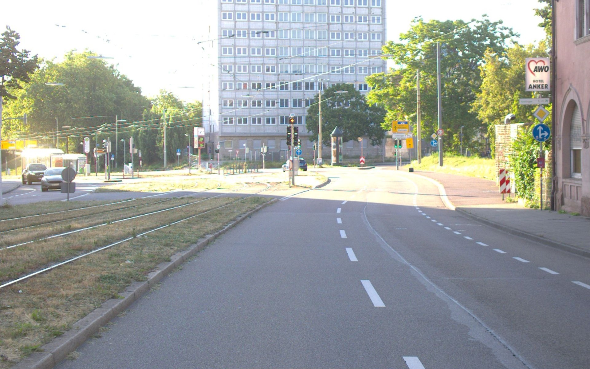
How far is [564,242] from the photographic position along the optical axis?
2246 cm

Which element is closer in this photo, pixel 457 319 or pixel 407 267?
pixel 457 319

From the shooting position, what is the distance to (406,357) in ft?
28.8

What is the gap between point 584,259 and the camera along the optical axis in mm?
19255

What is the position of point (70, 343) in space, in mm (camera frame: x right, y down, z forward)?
(-1824, 1326, 8625)

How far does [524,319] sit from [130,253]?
765cm

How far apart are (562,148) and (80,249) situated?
21506 millimetres

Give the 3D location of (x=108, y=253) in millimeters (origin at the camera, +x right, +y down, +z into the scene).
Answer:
(-2914, 1140, 16570)

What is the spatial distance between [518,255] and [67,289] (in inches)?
421

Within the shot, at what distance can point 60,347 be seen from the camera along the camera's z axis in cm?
845

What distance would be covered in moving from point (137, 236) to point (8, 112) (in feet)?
52.1

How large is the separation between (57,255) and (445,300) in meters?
6.45

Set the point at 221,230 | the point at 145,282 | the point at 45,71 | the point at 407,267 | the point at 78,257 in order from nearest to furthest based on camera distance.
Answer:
the point at 145,282, the point at 78,257, the point at 407,267, the point at 221,230, the point at 45,71

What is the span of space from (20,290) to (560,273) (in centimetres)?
863

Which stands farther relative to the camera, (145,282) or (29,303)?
(145,282)

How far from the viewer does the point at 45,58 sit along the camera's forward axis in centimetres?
3496

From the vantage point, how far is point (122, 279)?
12.9 metres

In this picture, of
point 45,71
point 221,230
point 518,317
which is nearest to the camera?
point 518,317

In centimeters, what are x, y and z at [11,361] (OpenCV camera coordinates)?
(-207, 132, 775)

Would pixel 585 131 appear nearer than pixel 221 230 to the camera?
No

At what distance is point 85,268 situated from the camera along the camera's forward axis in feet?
46.4

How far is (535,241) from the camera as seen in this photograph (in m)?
24.0

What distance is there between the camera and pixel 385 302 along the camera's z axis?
12466 mm
